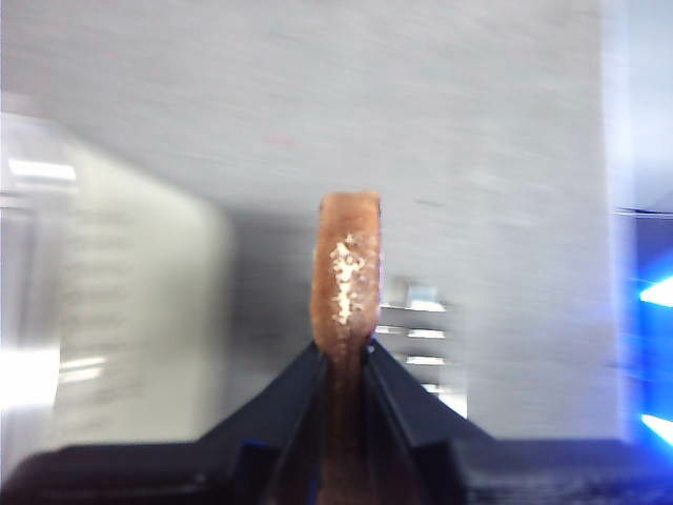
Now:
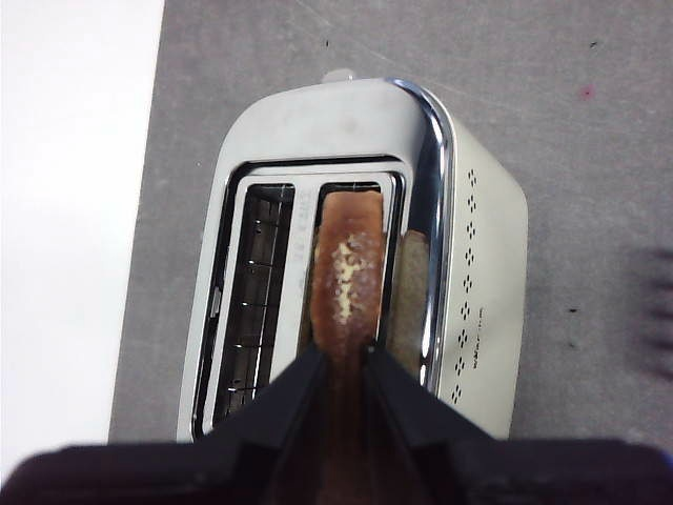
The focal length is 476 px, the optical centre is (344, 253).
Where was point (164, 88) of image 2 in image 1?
out of view
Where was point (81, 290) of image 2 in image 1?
out of view
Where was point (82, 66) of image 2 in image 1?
out of view
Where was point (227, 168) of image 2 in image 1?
out of view
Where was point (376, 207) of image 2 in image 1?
moved
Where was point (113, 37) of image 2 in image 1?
out of view
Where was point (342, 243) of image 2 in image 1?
moved
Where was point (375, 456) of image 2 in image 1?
on the gripper
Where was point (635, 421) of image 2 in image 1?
hidden
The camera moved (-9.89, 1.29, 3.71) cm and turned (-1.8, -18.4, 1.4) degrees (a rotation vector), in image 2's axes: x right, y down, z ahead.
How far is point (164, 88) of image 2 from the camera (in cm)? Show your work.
Match in image 1: out of view, so can't triangulate
Depth ≈ 63.3 cm
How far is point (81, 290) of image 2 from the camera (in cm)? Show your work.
Match in image 1: out of view, so can't triangulate
Depth ≈ 57.7 cm
